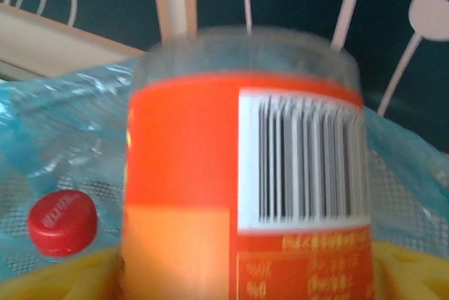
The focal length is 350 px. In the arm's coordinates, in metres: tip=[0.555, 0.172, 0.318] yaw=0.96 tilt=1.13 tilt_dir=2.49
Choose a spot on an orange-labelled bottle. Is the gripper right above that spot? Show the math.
Orange-labelled bottle: pixel (246, 200)
Going straight down, the gripper lands at: (244, 261)
Gap right in the picture ≈ -0.003 m
Gap up in the picture ≈ -0.002 m
Picture right, in the arm's axes = (cos(yaw), sin(yaw)) = (cos(0.96), sin(0.96)) = (0.574, 0.819)
Picture up, in the arm's axes = (-sin(yaw), cos(yaw)) = (-0.819, 0.574)
Move = gap right × picture right + gap up × picture up = -0.003 × (0.574, 0.819) + (-0.002) × (-0.819, 0.574) = (0.000, -0.004) m
Goal = tip + move = (0.555, 0.172) + (0.000, -0.004) = (0.555, 0.168) m
Distance to move = √(0.000² + (-0.004)²) = 0.004 m
Lined up (within 0.02 m)? 0.004 < 0.02, so yes
